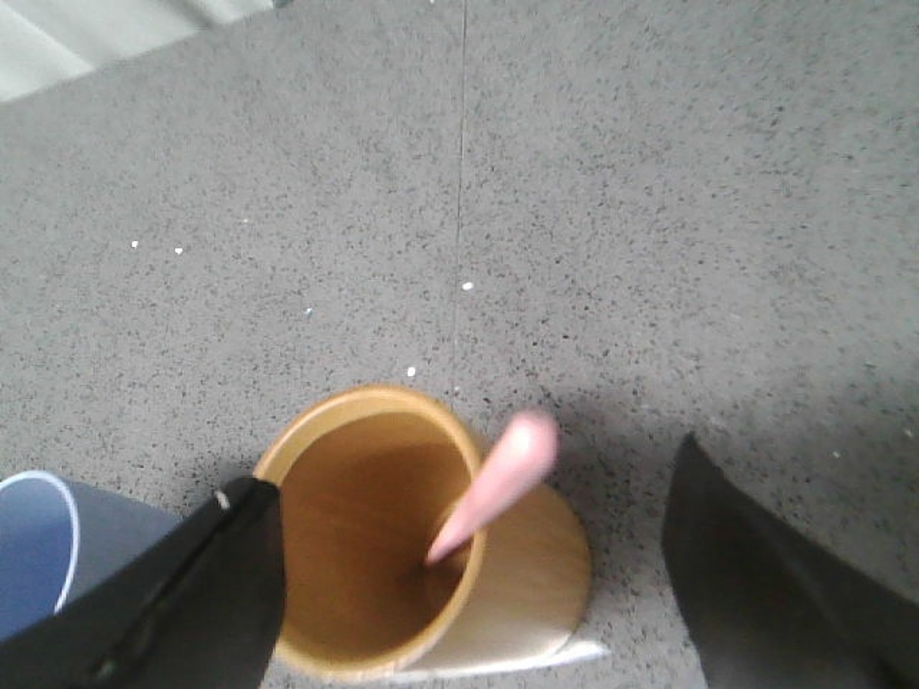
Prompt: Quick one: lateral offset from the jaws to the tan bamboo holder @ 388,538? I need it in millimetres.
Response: Left by 31 millimetres.

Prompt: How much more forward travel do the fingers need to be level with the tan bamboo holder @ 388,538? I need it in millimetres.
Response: Roughly 136 millimetres.

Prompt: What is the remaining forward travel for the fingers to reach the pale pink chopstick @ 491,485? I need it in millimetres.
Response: Roughly 18 millimetres.

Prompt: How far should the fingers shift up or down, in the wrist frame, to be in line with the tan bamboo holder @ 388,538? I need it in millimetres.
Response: Down by 107 millimetres.

